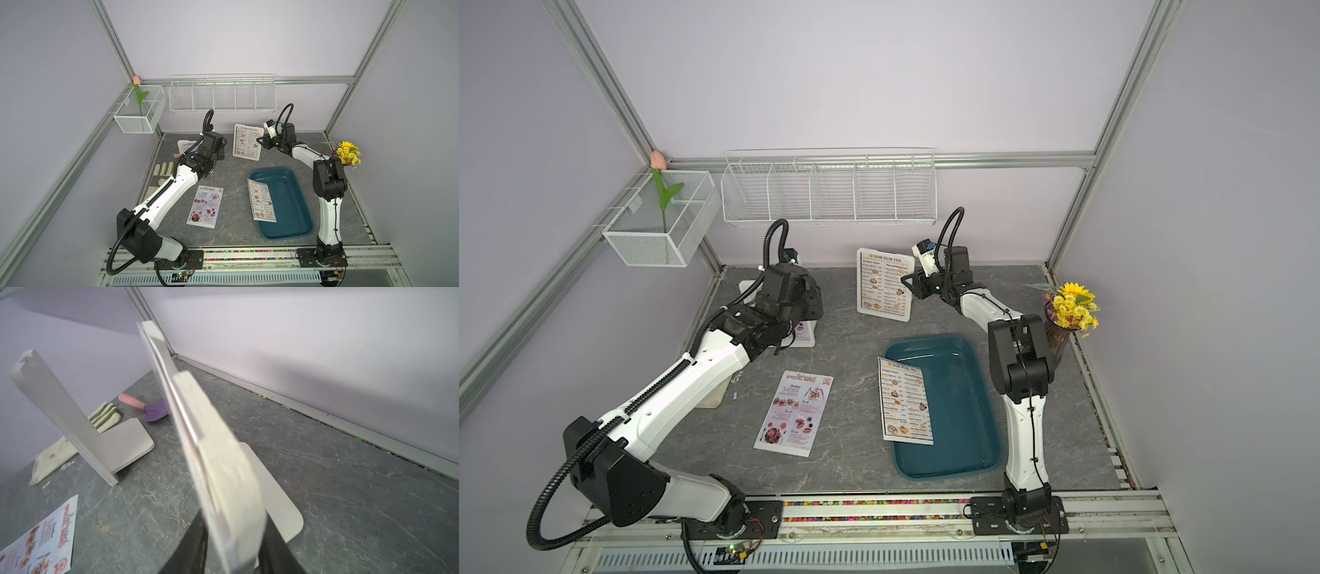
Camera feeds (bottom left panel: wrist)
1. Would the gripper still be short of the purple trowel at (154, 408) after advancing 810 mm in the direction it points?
No
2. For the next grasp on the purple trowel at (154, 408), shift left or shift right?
Confirmed: left.
